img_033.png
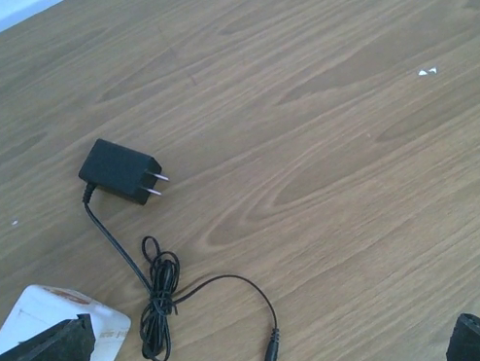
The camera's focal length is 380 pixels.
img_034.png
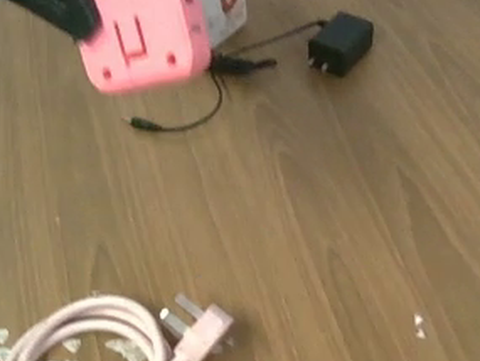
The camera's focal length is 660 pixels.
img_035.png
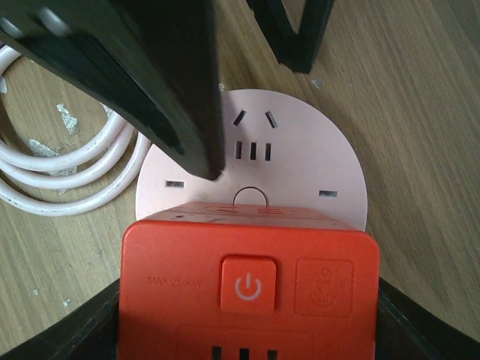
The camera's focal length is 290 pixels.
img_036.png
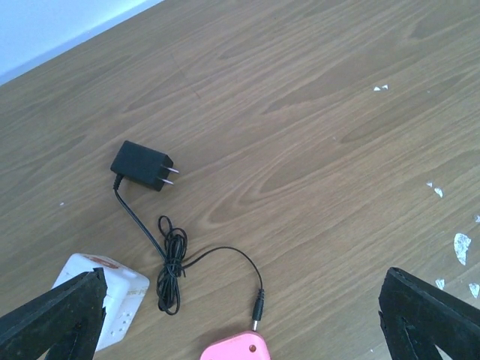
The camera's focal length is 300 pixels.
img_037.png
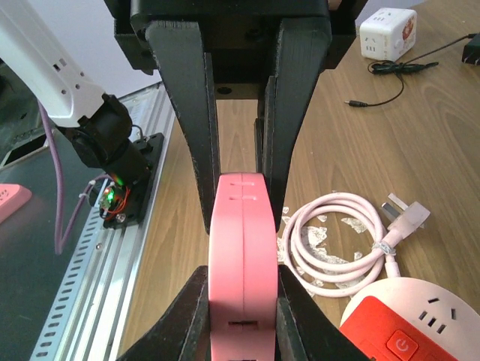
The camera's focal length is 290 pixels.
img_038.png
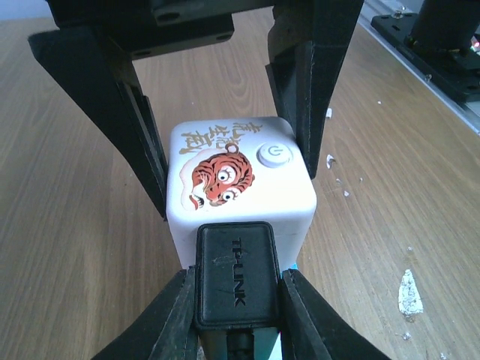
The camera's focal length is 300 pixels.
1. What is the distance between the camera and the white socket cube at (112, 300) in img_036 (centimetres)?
22.1
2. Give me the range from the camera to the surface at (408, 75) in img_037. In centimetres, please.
41.6
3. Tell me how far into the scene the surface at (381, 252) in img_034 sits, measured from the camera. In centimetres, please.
42.6
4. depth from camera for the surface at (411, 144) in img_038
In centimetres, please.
25.3
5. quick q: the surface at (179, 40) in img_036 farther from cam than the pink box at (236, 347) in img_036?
Yes.
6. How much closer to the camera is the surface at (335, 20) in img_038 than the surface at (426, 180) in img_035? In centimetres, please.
5.3
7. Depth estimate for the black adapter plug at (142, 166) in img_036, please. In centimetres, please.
28.5
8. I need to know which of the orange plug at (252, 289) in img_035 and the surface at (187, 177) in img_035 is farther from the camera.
surface at (187, 177) in img_035
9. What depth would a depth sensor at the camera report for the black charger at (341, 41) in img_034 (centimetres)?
54.0
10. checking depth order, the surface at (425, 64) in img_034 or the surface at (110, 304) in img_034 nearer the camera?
surface at (110, 304) in img_034
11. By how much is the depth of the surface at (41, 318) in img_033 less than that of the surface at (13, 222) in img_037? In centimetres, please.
33.4
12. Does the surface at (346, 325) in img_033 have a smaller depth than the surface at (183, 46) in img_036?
Yes.
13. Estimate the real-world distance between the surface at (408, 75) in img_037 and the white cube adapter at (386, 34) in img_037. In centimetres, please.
6.8
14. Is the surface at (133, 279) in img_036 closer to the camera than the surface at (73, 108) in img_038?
Yes.
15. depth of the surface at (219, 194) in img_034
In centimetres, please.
47.5
